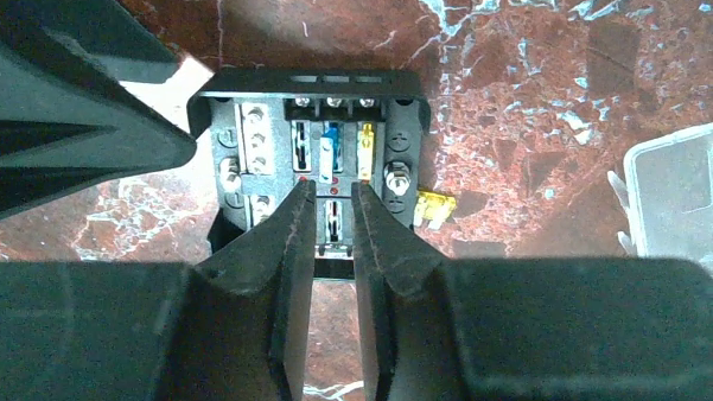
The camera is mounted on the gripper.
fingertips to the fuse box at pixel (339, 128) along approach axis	3.3 cm
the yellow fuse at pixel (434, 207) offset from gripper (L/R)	5.1 cm to the right
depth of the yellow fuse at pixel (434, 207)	21.5 cm
